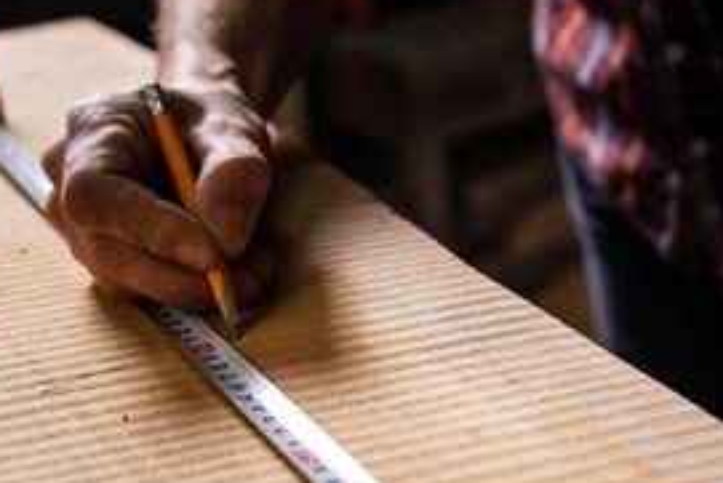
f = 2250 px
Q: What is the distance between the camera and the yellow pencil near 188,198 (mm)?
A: About 905 millimetres
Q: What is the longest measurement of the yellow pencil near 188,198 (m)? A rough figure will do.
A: About 0.11 metres
